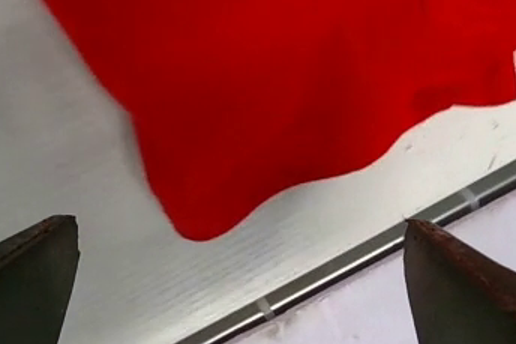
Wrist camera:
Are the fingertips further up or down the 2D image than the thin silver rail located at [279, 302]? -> Up.
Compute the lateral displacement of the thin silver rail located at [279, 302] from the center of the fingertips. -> Right by 1.3 cm.
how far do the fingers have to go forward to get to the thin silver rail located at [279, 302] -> ~2.3 cm.
